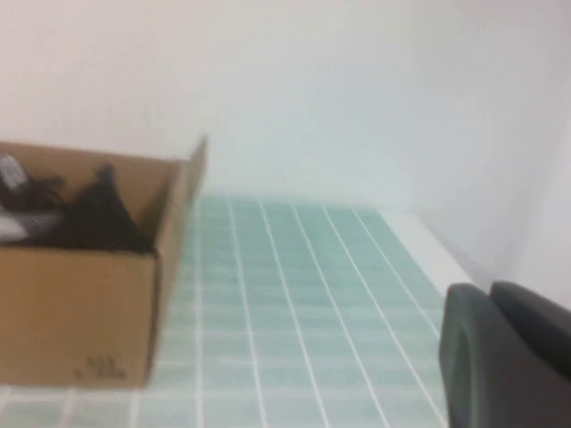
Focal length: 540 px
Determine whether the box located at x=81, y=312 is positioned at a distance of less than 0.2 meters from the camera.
no

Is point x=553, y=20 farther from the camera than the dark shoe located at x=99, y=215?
yes

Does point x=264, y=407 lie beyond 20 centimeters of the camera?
yes

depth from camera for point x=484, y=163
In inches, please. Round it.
29 inches

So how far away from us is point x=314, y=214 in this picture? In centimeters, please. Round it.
74 centimeters

